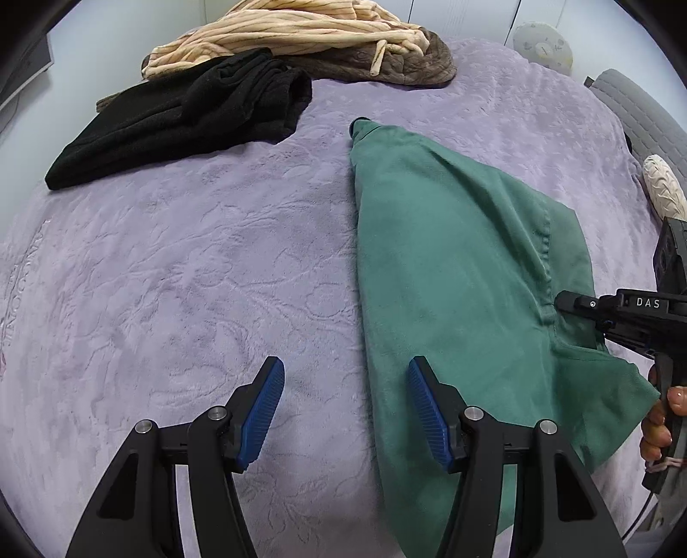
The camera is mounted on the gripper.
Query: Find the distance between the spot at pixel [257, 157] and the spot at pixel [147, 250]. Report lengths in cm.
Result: 15.3 cm
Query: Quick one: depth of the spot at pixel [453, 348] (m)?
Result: 0.144 m
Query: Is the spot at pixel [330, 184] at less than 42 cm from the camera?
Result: Yes
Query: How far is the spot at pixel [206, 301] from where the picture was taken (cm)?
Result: 17.6 cm
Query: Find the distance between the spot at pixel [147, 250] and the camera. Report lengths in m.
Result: 0.189 m
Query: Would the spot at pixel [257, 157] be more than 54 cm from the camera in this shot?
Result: No
